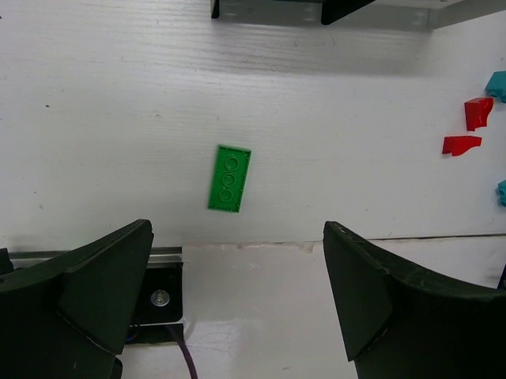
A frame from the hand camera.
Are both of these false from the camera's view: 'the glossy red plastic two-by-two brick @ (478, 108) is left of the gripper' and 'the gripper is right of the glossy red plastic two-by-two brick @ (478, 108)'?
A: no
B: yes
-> B
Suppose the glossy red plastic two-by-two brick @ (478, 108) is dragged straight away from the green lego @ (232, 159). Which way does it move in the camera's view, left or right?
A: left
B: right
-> B
